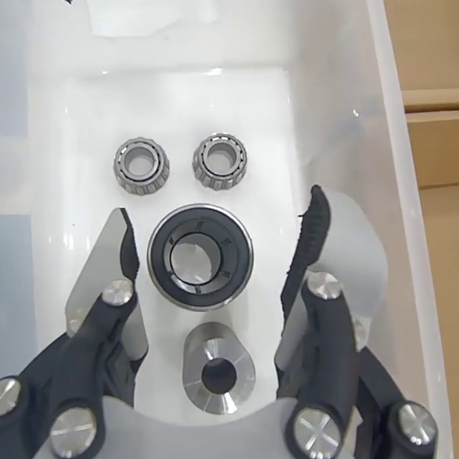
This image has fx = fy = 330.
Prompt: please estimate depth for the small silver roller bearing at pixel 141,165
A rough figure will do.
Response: Depth: 0.22 meters.

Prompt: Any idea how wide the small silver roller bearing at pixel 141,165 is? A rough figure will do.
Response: My estimate is 0.04 meters.

